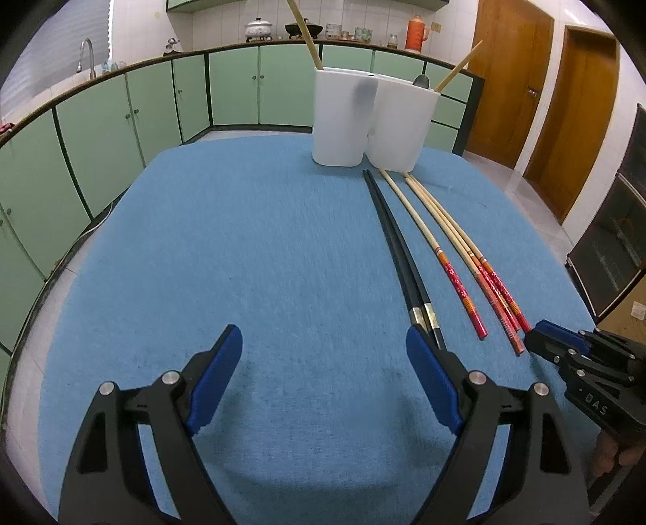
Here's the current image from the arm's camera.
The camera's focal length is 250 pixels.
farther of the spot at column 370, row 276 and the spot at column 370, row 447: spot at column 370, row 276
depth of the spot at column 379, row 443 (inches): 4
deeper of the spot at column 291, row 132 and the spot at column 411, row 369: spot at column 291, row 132
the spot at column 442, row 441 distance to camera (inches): 4
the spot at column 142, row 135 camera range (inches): 41
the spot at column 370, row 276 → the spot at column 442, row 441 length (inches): 5
